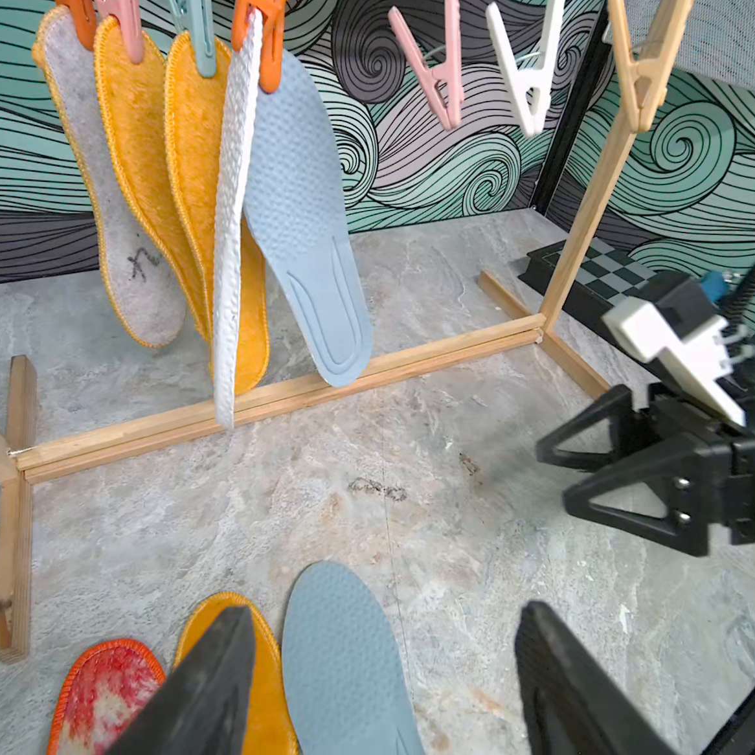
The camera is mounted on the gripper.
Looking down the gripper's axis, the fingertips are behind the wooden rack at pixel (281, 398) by 32.4 centimeters.
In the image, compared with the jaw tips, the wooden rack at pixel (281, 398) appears higher.
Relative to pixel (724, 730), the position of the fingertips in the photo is higher.
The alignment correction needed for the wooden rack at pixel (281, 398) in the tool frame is 10.4 centimeters to the left and 13.3 centimeters down.
